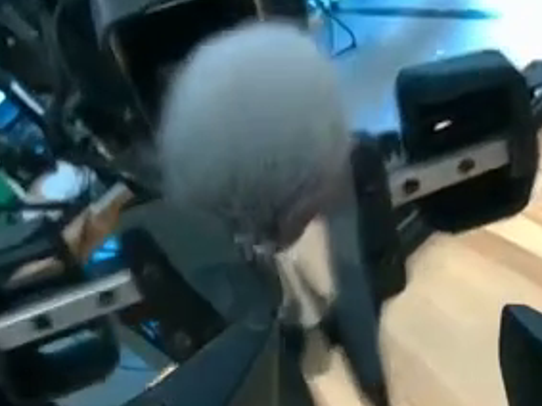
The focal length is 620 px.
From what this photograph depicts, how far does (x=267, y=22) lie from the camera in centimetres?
18.6

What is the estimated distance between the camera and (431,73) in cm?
19.4

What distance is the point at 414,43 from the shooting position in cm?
336.2

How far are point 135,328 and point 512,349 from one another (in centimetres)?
13.4

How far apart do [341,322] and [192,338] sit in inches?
2.20

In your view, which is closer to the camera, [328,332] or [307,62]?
[307,62]

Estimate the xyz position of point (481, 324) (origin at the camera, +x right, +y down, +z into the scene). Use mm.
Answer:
(176, 102, 502)

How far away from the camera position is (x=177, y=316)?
0.596 ft

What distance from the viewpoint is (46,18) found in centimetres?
23.5

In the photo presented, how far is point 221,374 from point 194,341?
0.109 metres

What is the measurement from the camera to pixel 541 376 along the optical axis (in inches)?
3.34

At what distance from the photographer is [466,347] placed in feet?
1.628

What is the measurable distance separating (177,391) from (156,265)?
10.3 centimetres

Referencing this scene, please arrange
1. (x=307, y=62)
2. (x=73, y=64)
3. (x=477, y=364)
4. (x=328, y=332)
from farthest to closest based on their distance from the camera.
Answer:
(x=477, y=364) → (x=73, y=64) → (x=328, y=332) → (x=307, y=62)

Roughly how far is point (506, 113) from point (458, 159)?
0.84 inches

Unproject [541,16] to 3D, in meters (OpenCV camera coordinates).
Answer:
(1.185, -0.820, 2.659)

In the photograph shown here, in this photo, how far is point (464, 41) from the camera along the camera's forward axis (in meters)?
2.991

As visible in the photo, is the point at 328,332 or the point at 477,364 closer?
the point at 328,332

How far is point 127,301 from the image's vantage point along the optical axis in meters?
0.194

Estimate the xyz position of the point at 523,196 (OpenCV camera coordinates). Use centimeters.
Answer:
(8.9, -0.2, 21.2)

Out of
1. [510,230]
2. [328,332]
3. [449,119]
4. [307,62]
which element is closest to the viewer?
[307,62]

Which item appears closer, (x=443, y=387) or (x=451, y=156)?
(x=451, y=156)
